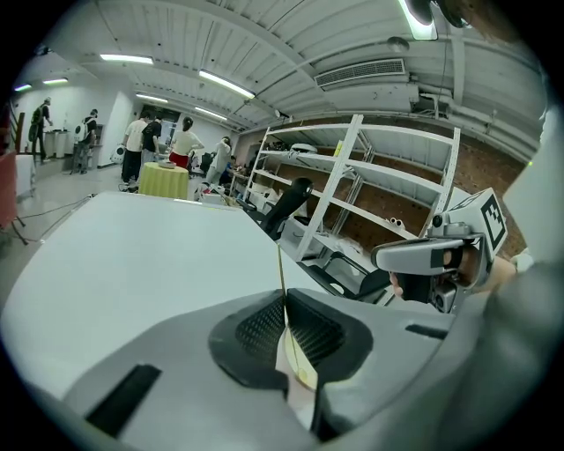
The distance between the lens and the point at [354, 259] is 3.9 ft.
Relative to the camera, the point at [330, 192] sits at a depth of 4.5 ft.
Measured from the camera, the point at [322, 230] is 5.4 ft away.
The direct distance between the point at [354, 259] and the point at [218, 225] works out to 4.1 ft.
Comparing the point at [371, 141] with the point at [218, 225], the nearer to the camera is the point at [218, 225].
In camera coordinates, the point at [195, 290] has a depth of 0.6 ft.
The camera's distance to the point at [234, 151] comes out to 19.4 ft.
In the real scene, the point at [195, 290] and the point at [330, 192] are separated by 4.7 ft, point to point.
